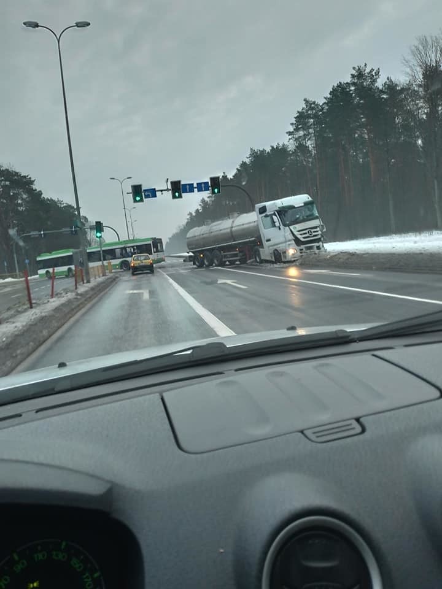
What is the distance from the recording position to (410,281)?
1459 centimetres

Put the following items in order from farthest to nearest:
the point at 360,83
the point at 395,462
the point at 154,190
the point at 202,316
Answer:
the point at 360,83
the point at 154,190
the point at 202,316
the point at 395,462

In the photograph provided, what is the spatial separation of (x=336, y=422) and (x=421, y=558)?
486mm

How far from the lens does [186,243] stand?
160 feet

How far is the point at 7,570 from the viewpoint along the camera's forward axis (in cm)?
145

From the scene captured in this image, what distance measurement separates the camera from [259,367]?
253 cm

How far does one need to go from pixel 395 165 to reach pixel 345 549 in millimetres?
68251

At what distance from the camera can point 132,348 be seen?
806cm

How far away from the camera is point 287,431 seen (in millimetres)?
1771

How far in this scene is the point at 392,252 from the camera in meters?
23.6

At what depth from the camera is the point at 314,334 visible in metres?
3.13

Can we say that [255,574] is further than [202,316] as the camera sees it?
No

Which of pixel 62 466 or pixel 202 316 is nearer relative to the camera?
pixel 62 466

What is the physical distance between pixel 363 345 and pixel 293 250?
28.2 meters

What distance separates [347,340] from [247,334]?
2.98ft

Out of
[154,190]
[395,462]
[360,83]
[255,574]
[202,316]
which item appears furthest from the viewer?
[360,83]

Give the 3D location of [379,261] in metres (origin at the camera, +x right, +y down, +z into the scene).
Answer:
(6.78, -1.40, 21.77)

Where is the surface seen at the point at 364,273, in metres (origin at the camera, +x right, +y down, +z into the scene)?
(5.47, -0.81, 19.44)

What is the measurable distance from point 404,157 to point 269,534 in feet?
223

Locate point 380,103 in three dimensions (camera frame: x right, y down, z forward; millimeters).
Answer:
(16207, -19317, 51594)

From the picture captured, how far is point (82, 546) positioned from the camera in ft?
5.03

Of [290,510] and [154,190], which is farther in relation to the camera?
[154,190]

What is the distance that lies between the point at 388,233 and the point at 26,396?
210 ft
